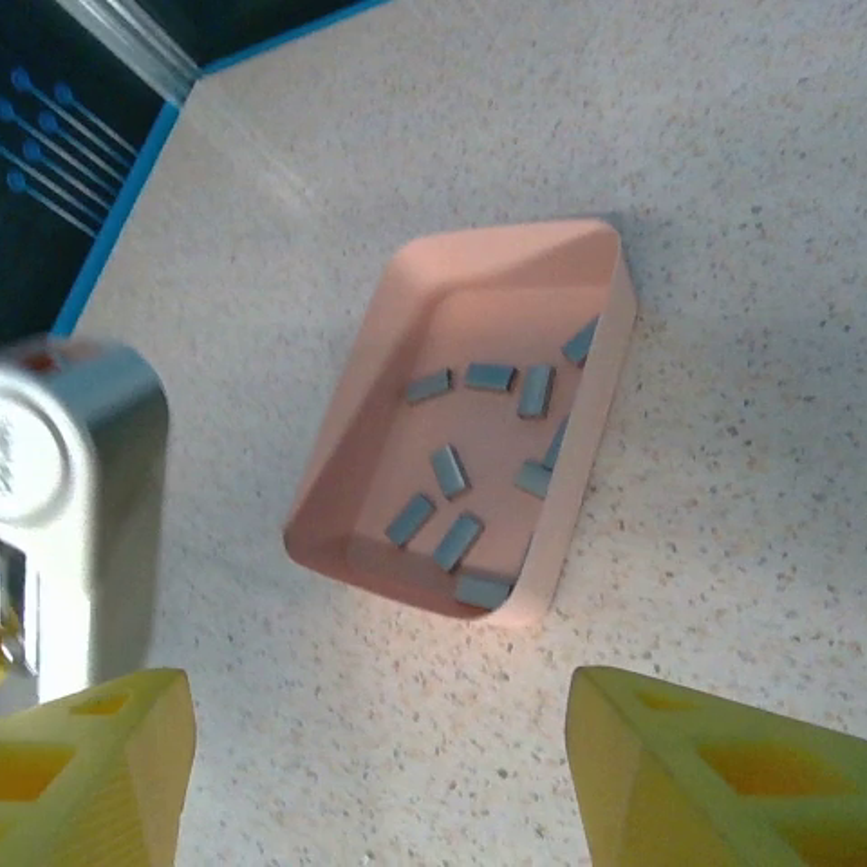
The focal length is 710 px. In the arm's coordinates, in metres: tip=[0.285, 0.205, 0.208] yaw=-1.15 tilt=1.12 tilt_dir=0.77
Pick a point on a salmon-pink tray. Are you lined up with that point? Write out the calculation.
Salmon-pink tray: pixel (593, 412)
Spot straight below the gripper: (725, 802)
Error right in the picture ~ -0.010 m
Error up in the picture ~ 0.142 m
Picture right, in the arm's axes = (cos(yaw), sin(yaw)) = (cos(-1.15), sin(-1.15)) = (0.408, -0.913)
Picture up, in the arm's axes = (-sin(yaw), cos(yaw)) = (0.913, 0.408)
Move = error right * picture right + error up * picture up = -0.010 * (0.408, -0.913) + 0.142 * (0.913, 0.408) = (0.126, 0.067) m
New position = tip + move = (0.285, 0.205) + (0.126, 0.067) = (0.411, 0.272) m
Length of the move = sqrt(0.126**2 + 0.067**2) = 0.143 m
Lined up (within 0.02 m)? 0.143 >= 0.02, so no
